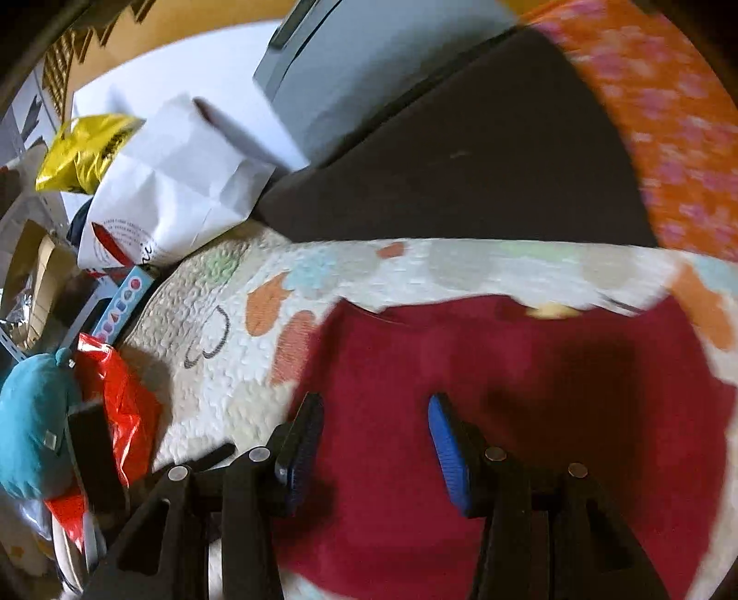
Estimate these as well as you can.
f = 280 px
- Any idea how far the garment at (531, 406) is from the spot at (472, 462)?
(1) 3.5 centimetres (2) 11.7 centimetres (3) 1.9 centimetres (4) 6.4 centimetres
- 2
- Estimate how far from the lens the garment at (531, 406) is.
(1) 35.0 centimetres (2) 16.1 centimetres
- 2
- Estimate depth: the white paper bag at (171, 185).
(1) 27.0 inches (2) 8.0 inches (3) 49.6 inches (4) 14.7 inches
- 4
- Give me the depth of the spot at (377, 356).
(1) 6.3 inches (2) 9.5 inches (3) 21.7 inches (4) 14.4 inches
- 2
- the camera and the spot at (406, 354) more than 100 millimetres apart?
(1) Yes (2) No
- 1
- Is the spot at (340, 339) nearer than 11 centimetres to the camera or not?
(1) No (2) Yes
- 1
